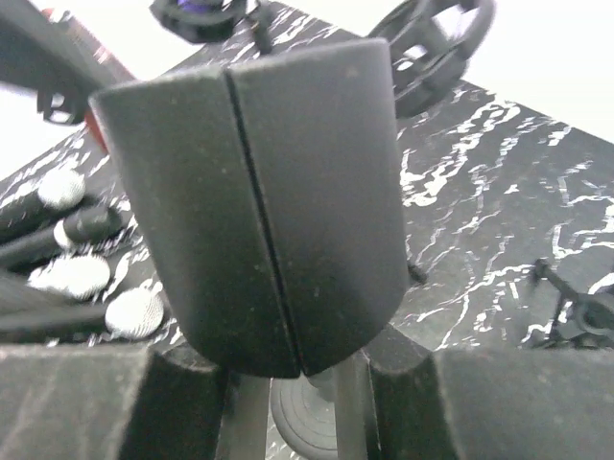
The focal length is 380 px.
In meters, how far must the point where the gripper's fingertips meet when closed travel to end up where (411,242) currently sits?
0.298

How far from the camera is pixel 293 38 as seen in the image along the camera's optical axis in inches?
26.48

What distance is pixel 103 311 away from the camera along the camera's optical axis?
1.299ft

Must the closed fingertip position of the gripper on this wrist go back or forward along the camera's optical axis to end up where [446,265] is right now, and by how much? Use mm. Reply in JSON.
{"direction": "forward", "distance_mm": 251}

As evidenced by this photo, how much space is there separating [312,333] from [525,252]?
39.7 cm

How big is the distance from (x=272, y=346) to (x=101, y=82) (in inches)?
15.25

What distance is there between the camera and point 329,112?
0.057 meters

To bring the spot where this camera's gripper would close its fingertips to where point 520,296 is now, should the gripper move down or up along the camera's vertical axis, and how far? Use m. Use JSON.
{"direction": "down", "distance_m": 0.042}

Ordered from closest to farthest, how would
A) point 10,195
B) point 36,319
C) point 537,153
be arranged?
point 36,319
point 537,153
point 10,195

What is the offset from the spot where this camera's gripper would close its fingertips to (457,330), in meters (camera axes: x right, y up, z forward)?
(0.147, -0.074, 0.215)

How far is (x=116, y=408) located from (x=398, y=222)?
5.7cm

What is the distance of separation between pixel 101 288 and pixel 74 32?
0.311m

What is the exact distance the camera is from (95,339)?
425 mm

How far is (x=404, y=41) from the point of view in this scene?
0.187 metres

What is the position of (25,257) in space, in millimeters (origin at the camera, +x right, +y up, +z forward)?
(-366, -30, 483)

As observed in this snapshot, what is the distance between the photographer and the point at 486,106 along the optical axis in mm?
509

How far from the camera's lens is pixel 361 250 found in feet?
0.223

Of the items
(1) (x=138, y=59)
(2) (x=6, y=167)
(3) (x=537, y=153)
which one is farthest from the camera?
(1) (x=138, y=59)

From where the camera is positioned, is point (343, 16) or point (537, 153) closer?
point (537, 153)

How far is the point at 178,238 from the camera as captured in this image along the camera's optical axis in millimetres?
62

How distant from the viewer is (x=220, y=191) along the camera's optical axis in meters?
0.056

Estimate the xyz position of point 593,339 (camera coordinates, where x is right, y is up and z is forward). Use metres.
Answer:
(0.198, -0.073, 0.257)

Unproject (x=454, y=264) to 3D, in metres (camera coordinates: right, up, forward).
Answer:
(0.156, -0.032, 0.400)

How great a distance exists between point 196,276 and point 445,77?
0.524ft

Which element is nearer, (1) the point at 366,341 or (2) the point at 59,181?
(1) the point at 366,341

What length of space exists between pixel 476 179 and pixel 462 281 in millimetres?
137

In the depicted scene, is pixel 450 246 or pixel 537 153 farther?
pixel 537 153
